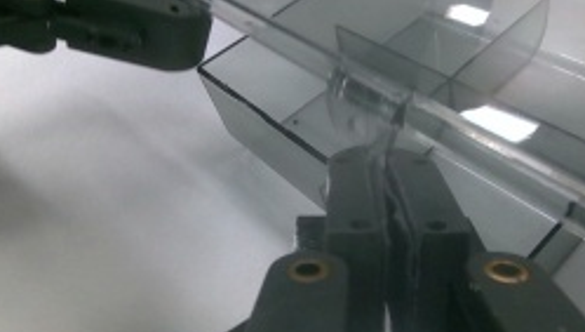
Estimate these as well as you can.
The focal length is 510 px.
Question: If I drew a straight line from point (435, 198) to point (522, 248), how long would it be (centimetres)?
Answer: Approximately 8.6cm.

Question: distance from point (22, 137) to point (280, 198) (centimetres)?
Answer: Approximately 14.8cm.

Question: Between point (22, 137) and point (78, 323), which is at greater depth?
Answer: Point (22, 137).

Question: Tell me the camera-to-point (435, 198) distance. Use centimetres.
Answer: Approximately 7.8cm.

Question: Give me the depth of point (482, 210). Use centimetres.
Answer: Approximately 15.9cm.

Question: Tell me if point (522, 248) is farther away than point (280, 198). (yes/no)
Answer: No.

